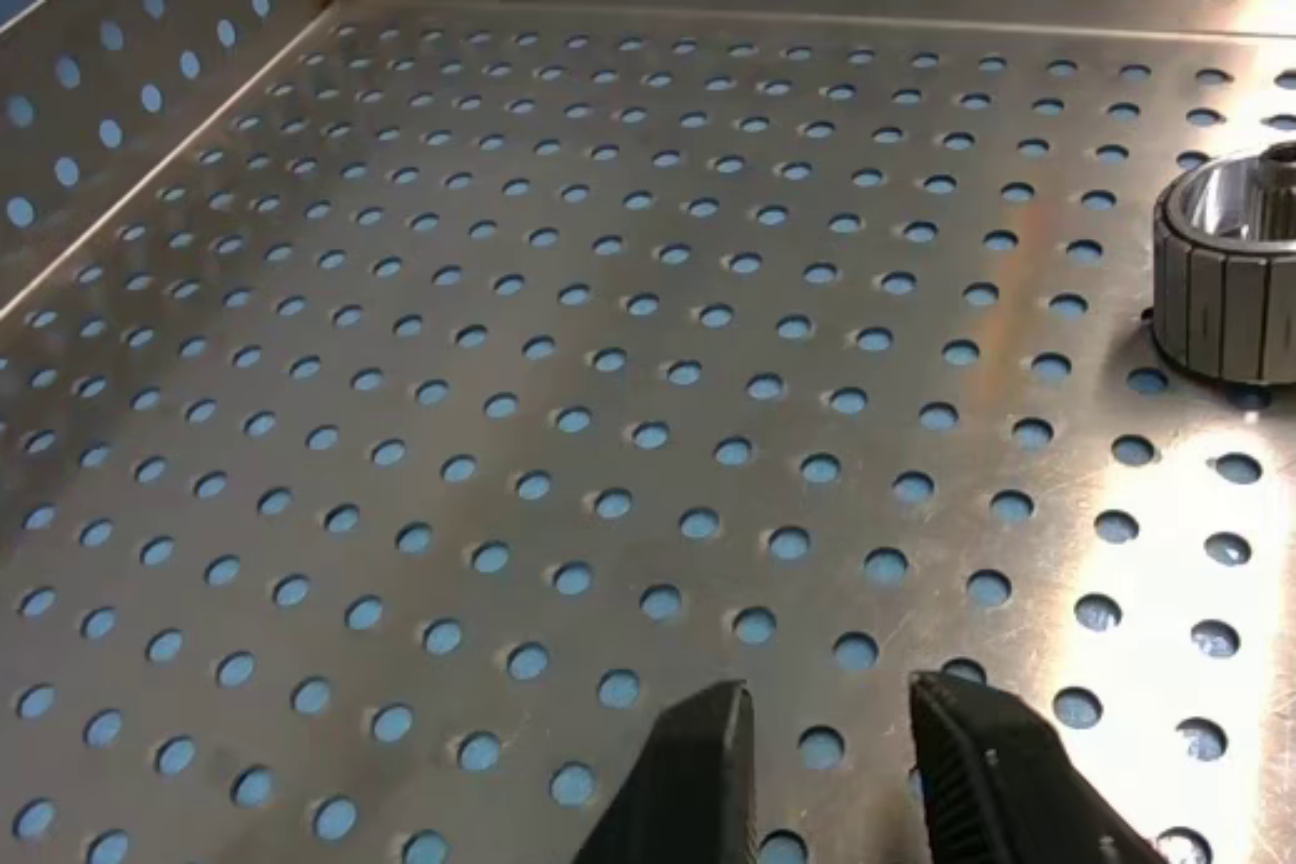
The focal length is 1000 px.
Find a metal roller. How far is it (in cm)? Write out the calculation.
Location: (1252, 255)
Endpoints: (1294, 143), (1294, 380)
Apparent size = 380 − 143 = 237 px
Real size ≈ 3.7 cm
Distance from the camera = focal length × real size ÷ apparent size = 1000 × 3.7 ÷ 237 = 15.6 cm
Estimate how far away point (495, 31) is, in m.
0.277
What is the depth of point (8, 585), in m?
0.187
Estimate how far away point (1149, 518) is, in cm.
15.4
